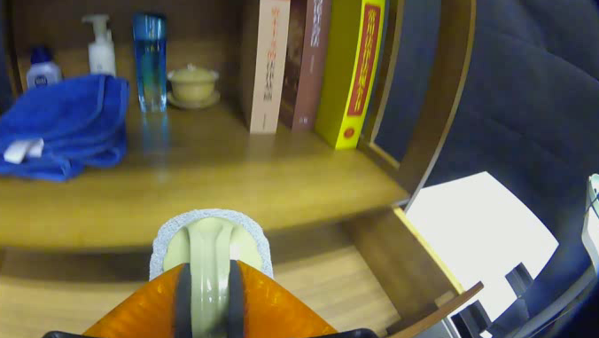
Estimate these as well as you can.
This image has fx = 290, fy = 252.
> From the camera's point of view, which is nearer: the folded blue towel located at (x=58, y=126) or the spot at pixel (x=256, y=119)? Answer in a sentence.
The folded blue towel located at (x=58, y=126) is nearer.
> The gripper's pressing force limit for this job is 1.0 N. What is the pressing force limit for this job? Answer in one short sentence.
The pressing force limit is 1.0 N.
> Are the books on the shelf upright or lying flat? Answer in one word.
Upright
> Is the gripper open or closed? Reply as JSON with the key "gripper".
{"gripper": "closed"}
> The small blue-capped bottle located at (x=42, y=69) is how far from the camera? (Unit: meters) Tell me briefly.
About 0.332 metres from the camera.
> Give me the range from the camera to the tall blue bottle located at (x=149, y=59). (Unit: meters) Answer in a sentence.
It's roughly 0.413 metres from the lens.
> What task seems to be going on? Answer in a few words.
Wiping a wooden shelf
